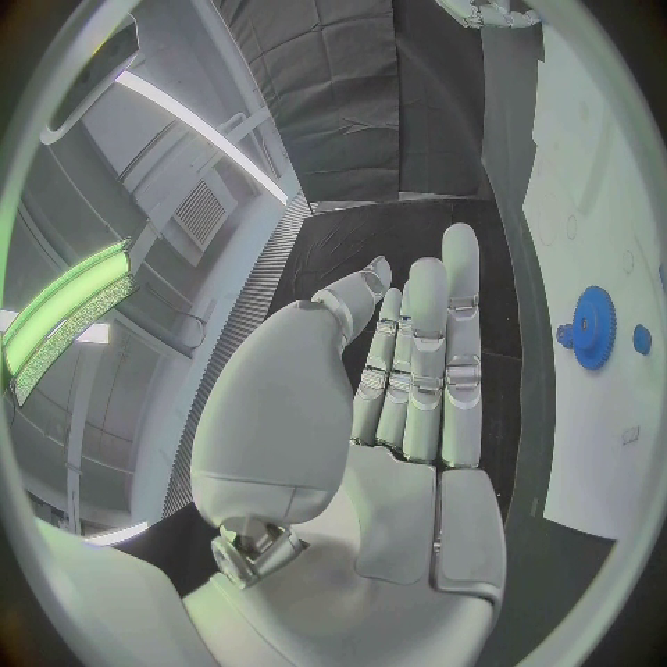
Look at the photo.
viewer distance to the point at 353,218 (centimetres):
112.0
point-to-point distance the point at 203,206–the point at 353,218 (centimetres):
141.5
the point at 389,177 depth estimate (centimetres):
91.2
